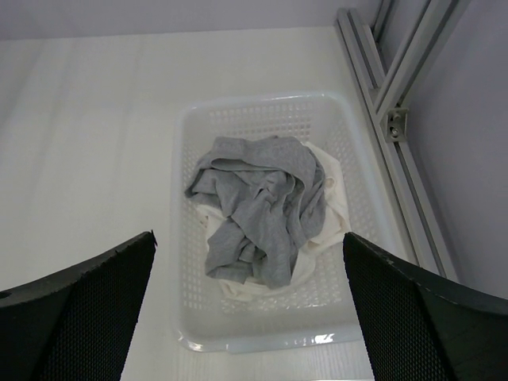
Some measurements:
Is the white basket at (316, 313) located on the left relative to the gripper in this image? Nope
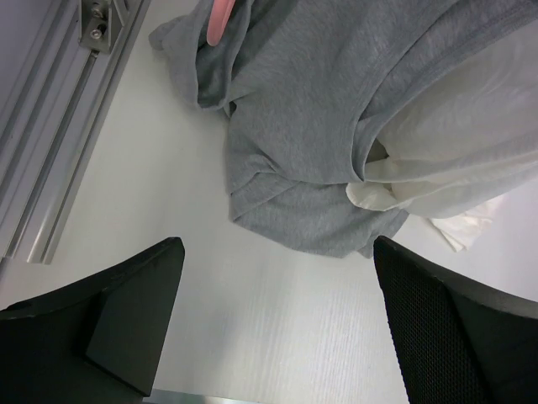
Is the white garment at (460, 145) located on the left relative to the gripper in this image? Nope
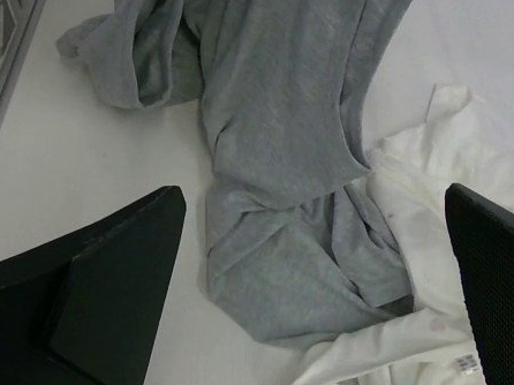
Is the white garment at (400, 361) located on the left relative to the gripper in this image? Nope
